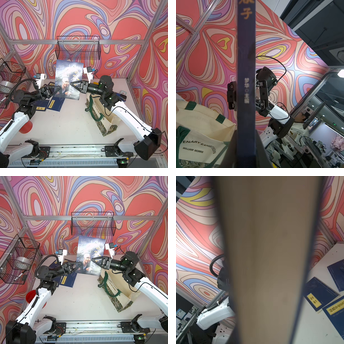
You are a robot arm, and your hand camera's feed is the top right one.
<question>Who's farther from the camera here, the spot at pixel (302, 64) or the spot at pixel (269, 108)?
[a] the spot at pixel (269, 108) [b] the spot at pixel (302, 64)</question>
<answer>[b]</answer>
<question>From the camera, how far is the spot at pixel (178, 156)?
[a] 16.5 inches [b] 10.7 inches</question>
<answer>[b]</answer>
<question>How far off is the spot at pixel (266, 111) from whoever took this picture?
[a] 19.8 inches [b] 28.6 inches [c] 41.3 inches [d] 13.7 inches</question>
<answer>[d]</answer>
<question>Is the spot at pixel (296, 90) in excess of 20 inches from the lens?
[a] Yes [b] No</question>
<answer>[a]</answer>
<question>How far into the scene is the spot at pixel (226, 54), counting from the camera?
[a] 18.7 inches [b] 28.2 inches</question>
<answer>[b]</answer>
